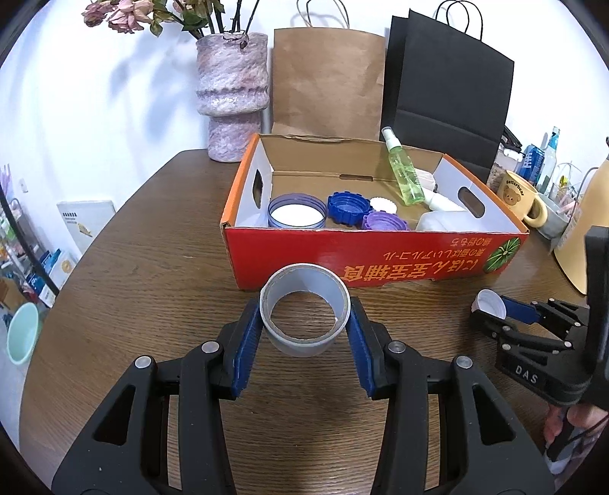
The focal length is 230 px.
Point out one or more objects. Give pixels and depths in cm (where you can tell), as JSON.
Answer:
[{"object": "green spray bottle", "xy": [405, 170], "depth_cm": 29.9}, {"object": "red cardboard box", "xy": [373, 263], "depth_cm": 17.8}, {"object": "brown paper bag", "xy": [327, 84], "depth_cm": 33.8}, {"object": "white-lined ring lid", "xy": [297, 215]}, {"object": "pink-grey vase", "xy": [232, 95], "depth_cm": 30.6}, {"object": "black bag", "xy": [449, 88], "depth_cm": 27.9}]

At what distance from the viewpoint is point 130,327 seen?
0.151 meters

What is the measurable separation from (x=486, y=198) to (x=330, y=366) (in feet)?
0.977

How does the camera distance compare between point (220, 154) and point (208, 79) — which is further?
point (220, 154)

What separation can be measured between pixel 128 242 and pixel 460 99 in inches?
21.82

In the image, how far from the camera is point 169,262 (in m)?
0.211

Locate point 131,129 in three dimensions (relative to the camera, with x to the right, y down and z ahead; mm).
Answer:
(-437, -285, 428)

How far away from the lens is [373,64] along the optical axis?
1.019 feet

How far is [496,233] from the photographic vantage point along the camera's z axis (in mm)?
168

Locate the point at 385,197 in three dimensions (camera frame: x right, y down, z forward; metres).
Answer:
(0.123, -0.065, 0.330)

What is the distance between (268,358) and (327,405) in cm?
5.4

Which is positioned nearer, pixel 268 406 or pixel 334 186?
pixel 268 406

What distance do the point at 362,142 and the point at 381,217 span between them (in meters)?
0.147

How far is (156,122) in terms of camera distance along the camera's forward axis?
1.401 feet

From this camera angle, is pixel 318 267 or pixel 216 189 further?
pixel 216 189

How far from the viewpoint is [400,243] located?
0.536 ft

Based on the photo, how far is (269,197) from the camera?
292mm

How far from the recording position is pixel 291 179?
0.348 metres
